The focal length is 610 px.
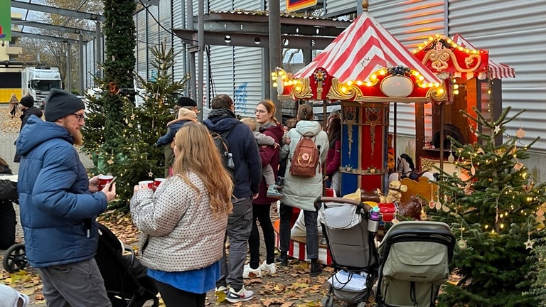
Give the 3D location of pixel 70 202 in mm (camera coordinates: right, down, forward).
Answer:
(-1261, 303, 3760)

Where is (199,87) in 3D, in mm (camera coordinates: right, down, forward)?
(-1649, -1489, 13562)

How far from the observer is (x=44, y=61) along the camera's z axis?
77562 mm

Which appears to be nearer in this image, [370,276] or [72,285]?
[72,285]

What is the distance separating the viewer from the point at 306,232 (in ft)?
23.9

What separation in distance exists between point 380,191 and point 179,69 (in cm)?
2421

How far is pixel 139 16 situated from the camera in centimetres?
3825

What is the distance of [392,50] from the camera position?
8523mm

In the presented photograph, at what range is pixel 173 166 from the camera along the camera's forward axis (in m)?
4.07

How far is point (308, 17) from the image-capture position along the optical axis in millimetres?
15438

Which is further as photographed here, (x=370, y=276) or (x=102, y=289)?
(x=370, y=276)

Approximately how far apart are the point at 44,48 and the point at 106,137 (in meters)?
68.5

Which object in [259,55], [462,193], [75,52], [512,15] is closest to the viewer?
[462,193]

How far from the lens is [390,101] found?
27.2ft

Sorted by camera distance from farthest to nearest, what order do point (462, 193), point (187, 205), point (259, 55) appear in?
point (259, 55) → point (462, 193) → point (187, 205)

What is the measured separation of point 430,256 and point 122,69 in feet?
31.8

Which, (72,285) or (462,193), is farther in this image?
(462,193)

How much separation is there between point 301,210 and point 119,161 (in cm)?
399

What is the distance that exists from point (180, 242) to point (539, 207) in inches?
115

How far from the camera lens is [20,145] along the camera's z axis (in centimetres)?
406

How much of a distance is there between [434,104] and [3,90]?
6675 cm

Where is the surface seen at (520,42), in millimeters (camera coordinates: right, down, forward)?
(4684, -2096, 11477)

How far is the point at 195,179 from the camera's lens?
398 centimetres
